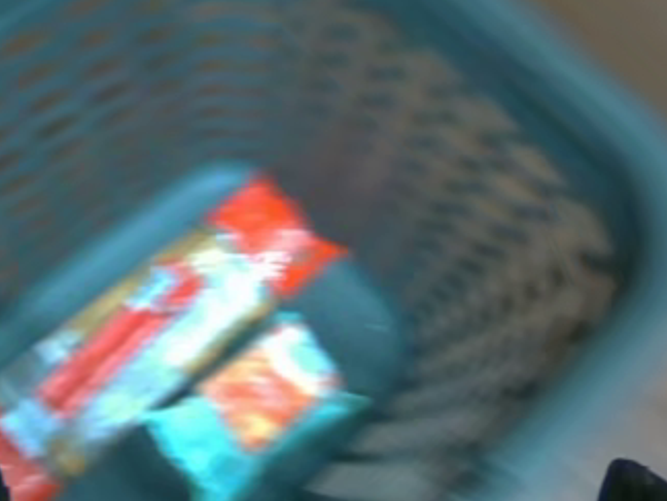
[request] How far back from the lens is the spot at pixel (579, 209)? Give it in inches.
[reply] 12.3
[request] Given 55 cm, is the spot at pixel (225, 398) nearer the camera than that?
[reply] yes
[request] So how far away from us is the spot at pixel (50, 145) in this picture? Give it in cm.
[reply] 38.4
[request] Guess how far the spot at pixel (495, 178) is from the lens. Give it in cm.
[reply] 35.5
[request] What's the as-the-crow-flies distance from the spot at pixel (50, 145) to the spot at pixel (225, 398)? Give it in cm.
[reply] 19.4
